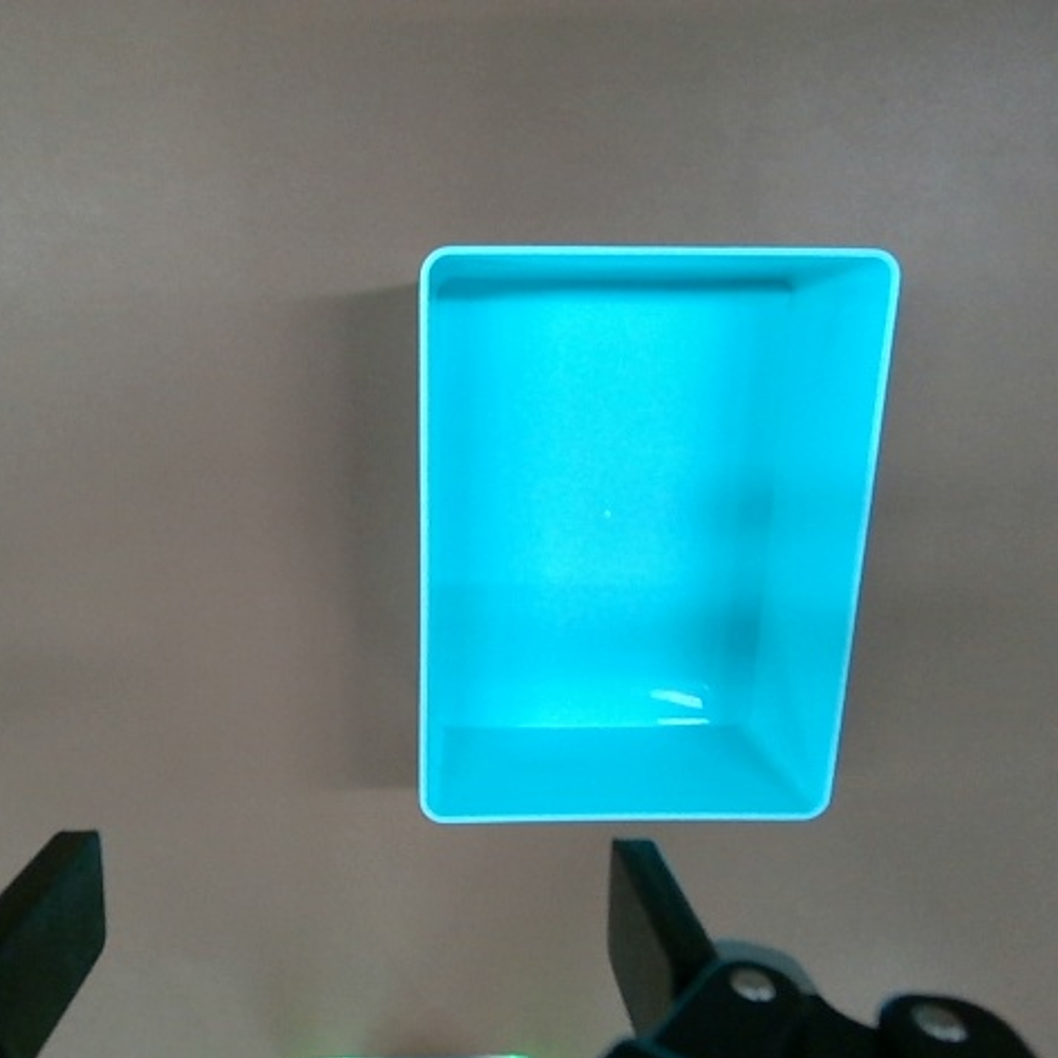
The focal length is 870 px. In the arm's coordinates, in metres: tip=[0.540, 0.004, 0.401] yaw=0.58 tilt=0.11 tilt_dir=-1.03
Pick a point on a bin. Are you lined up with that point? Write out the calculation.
Bin: at (842, 540)
Where the gripper would land: (399, 507)
Error right in the picture ~ 0.228 m
Error up in the picture ~ -0.006 m
Picture right, in the arm's axes = (cos(yaw), sin(yaw)) = (cos(0.58), sin(0.58)) = (0.836, 0.548)
Picture up, in the arm's axes = (-sin(yaw), cos(yaw)) = (-0.548, 0.836)
Move = error right * picture right + error up * picture up = 0.228 * (0.836, 0.548) + (-0.006) * (-0.548, 0.836) = (0.194, 0.120) m
New position = tip + move = (0.540, 0.004) + (0.194, 0.120) = (0.734, 0.124) m
Distance to move = sqrt(0.194**2 + 0.120**2) = 0.228 m
Lined up (within 0.02 m)? 0.228 >= 0.02, so no
